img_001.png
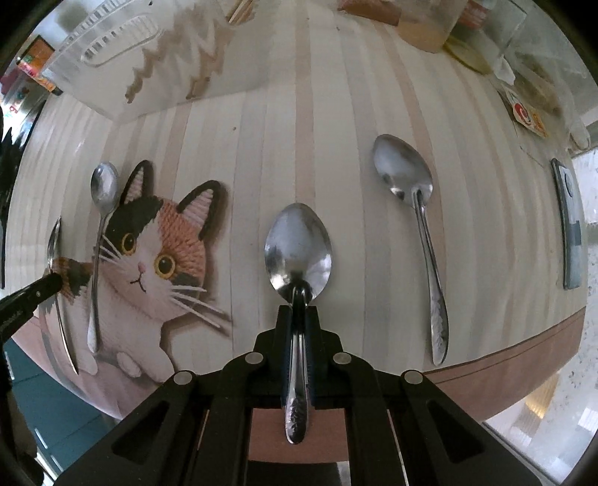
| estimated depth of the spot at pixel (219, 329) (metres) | 0.127 |
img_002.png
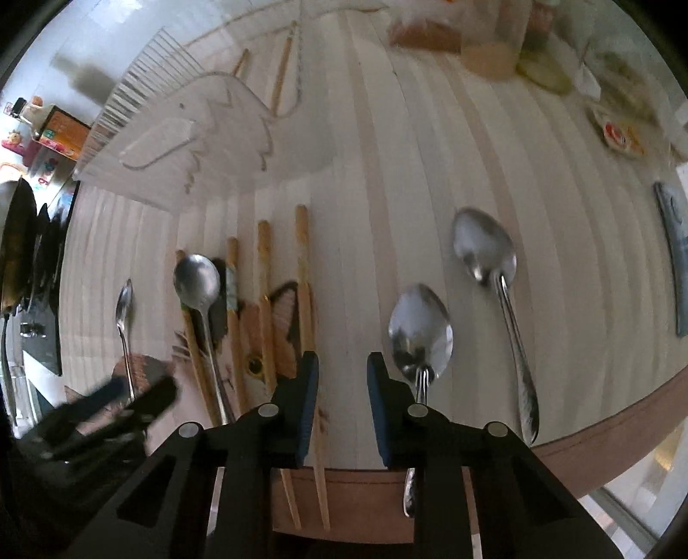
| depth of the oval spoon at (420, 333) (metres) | 0.141 |
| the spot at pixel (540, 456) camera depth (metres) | 0.116 |
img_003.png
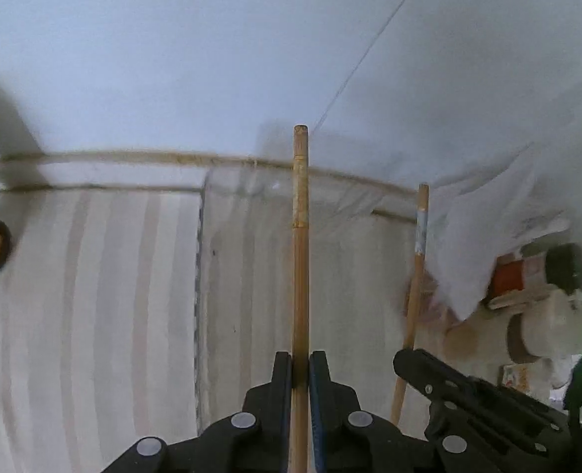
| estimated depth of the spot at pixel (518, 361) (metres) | 0.222 |
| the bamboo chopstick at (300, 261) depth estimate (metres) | 0.124 |
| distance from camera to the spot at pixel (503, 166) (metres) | 0.232 |
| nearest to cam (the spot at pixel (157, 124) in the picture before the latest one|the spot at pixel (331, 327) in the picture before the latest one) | spot at pixel (157, 124) in the picture before the latest one |
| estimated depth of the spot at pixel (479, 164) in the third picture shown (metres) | 0.242 |
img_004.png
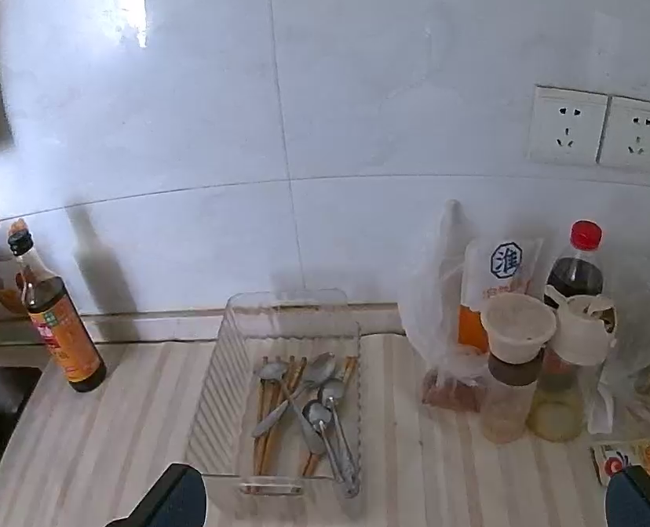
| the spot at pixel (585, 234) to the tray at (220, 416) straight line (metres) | 0.418 |
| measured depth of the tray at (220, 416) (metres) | 0.492 |
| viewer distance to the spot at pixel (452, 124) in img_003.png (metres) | 0.201 |
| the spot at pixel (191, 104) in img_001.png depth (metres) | 0.138 |
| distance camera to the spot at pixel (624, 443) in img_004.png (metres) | 0.440 |
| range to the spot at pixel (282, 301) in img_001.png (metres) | 0.127 |
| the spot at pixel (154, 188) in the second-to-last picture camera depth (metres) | 0.280 |
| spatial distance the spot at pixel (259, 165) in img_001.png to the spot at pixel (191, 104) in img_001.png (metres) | 0.085 |
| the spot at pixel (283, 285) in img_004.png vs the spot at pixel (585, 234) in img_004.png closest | spot at pixel (585, 234) in img_004.png |
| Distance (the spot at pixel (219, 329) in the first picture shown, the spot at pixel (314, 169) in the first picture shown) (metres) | 0.110 |
